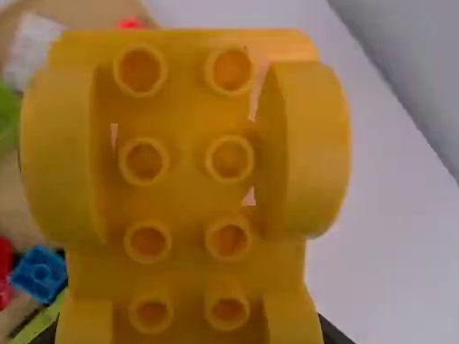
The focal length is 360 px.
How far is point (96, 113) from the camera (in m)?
0.066
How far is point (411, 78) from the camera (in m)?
0.373
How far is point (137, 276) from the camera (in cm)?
7.7
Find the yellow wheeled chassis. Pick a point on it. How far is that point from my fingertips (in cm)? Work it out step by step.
Where the fingertips would meet: pixel (189, 333), depth: about 9.5 cm
Yellow wheeled chassis: pixel (185, 193), depth: about 7.4 cm
Forward = object depth - fingertip depth = 7.4 - 9.5 = -2.1 cm
Right of the fingertips: about -0.1 cm
Down from the fingertips: about -3.7 cm
Total distance = sqrt(forward^2 + right^2 + down^2) = sqrt((-2.1)^2 + (-0.1)^2 + (-3.7)^2) = 4.3 cm
